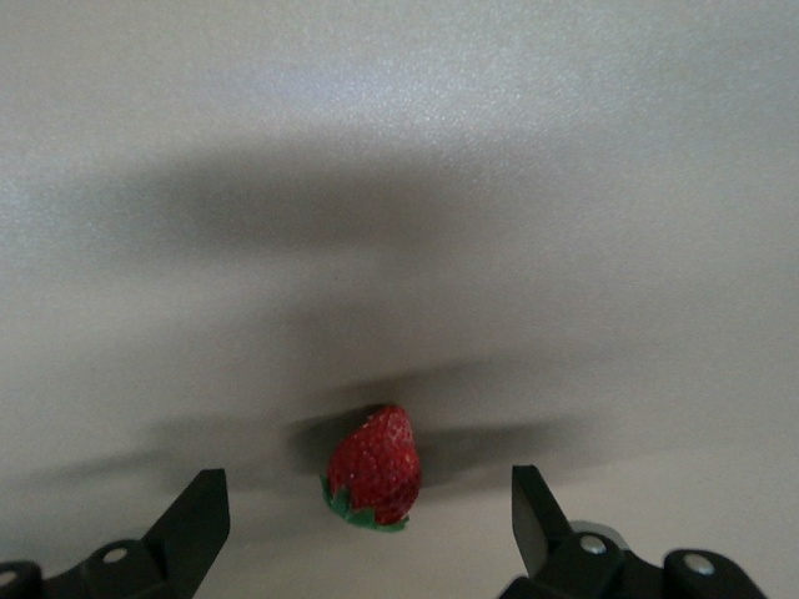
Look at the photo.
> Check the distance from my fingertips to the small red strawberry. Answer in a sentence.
The gap from the gripper tips to the small red strawberry is around 0.4 inches.
